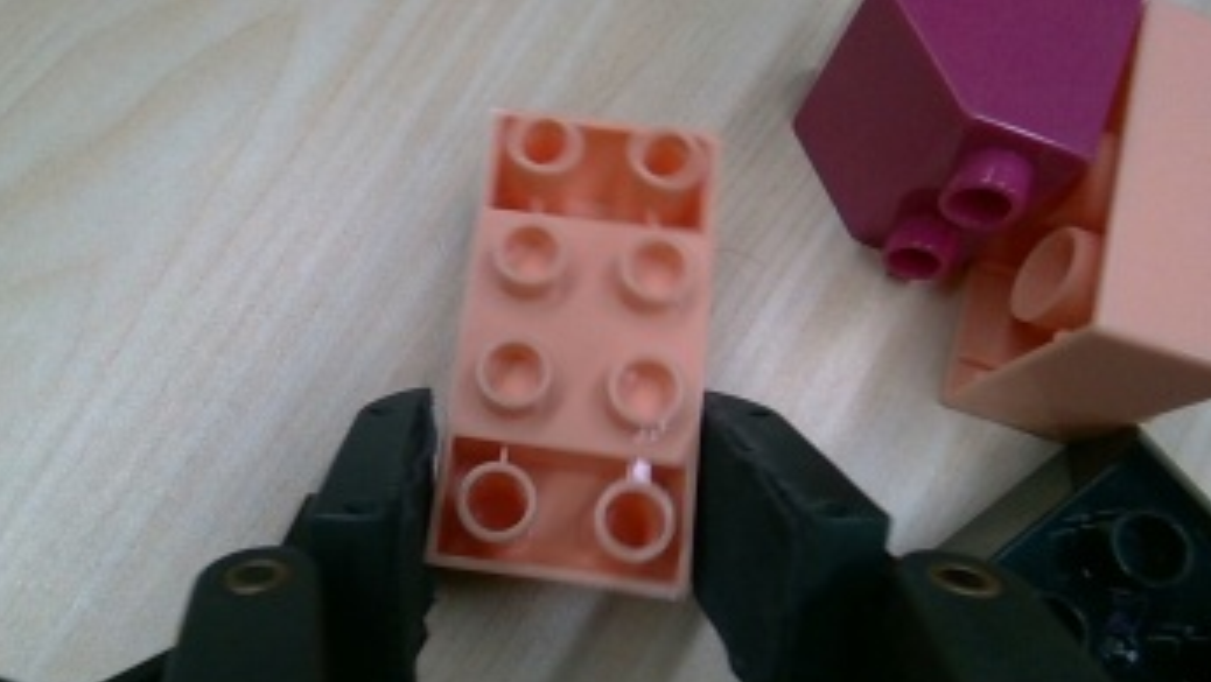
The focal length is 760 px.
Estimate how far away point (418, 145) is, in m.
0.13
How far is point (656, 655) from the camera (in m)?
0.11
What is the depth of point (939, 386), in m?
0.12
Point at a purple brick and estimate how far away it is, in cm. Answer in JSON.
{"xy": [953, 113], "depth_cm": 9.3}
